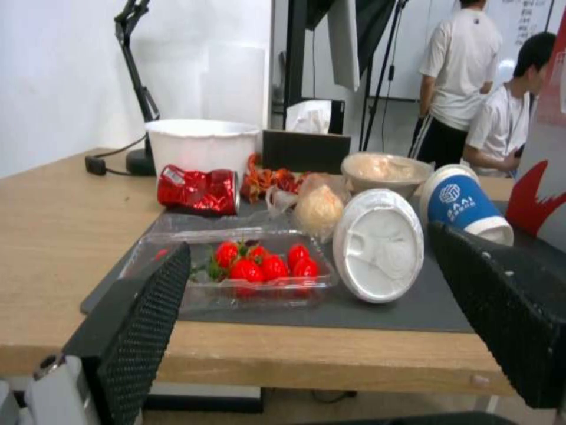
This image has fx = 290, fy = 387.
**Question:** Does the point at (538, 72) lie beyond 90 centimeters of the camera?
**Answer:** Yes.

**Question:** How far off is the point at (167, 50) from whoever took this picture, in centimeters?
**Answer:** 75 centimeters.

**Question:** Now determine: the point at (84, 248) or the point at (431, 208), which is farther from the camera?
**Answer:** The point at (431, 208).

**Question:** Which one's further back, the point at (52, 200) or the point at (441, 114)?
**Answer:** The point at (441, 114).

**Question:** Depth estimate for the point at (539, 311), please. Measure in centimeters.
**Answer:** 7 centimeters.

